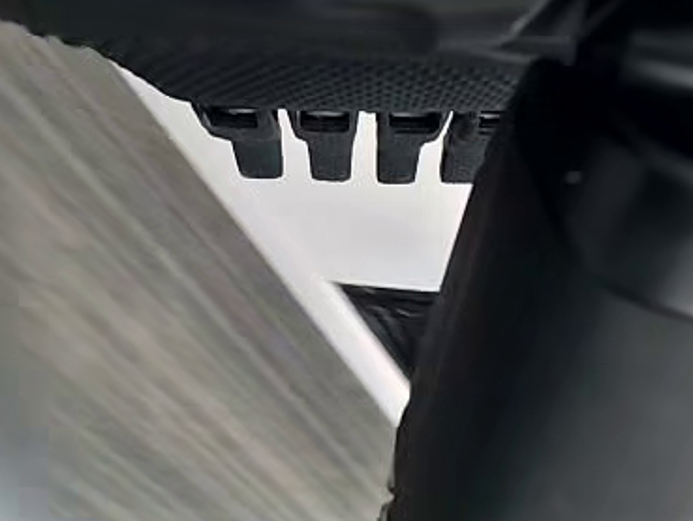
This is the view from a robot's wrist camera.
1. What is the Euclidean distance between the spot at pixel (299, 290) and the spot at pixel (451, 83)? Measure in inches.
Estimated: 28.1 in.
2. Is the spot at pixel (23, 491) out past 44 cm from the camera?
Yes.
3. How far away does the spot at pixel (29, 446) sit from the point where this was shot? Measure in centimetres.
Estimated at 61.1 cm.
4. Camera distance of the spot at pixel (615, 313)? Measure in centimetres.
3.9 cm or so.
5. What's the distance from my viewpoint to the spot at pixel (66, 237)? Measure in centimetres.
The spot at pixel (66, 237) sits about 63.1 cm away.
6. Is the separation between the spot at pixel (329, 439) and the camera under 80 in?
Yes.
